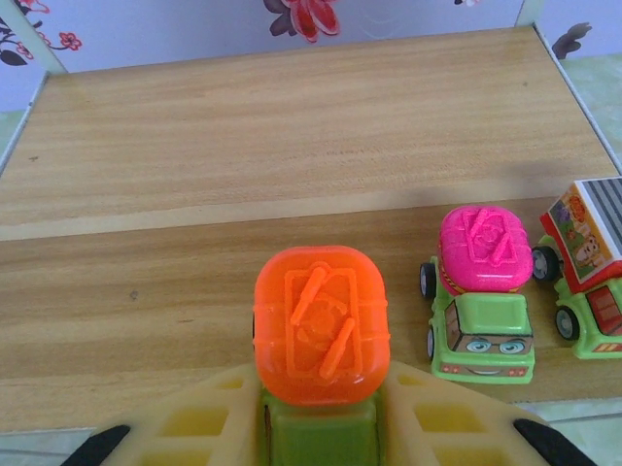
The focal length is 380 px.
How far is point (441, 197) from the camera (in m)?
0.161
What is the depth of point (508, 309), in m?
0.106
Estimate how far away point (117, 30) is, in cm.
38.7
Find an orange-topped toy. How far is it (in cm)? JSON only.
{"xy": [321, 340], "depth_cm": 7.4}
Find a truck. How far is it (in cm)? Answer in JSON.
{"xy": [577, 256], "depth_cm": 11.8}
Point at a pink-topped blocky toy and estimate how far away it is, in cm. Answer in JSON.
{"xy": [480, 335], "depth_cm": 10.6}
